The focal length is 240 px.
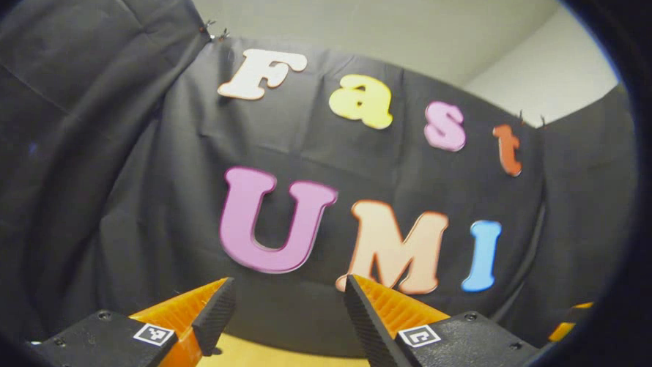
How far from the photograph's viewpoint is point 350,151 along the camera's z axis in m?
0.72

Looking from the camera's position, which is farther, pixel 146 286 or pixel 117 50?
pixel 146 286

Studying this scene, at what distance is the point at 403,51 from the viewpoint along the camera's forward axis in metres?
1.55

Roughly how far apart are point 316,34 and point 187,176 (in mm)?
1668

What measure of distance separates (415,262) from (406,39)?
5.762ft

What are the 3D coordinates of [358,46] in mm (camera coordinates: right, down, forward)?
(313, -1243, 1591)

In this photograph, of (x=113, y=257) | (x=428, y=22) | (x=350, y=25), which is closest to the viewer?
(x=113, y=257)

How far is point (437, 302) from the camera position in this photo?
1.949ft

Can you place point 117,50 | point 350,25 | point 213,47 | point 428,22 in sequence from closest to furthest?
point 117,50
point 213,47
point 428,22
point 350,25

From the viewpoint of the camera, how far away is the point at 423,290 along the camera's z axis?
23.54 inches

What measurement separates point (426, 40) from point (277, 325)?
83.37 inches

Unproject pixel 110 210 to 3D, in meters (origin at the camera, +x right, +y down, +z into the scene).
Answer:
(-0.709, 0.110, 0.531)

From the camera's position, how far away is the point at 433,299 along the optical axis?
0.60 m

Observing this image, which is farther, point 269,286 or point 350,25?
point 350,25

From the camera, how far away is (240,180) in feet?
2.07

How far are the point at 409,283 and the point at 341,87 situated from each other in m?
0.78

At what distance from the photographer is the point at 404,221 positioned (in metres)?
0.67

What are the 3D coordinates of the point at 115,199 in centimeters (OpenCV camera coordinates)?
(-69.4, 6.7, 54.7)

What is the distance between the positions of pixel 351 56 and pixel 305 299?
104.7cm

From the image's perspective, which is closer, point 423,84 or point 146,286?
point 146,286

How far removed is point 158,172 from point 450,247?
97.6cm

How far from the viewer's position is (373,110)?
0.78 m

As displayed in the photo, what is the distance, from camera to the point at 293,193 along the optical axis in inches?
25.08
